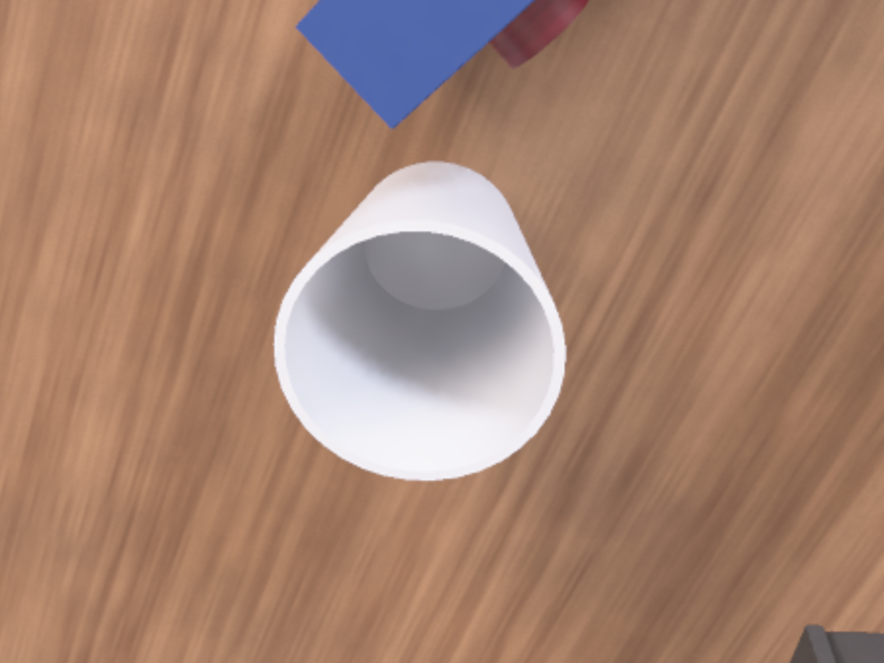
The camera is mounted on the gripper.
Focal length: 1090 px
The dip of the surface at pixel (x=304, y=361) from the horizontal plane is 82 deg.
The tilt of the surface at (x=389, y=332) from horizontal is 82 deg.
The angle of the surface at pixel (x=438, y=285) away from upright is 90 deg.
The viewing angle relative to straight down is 26 deg.
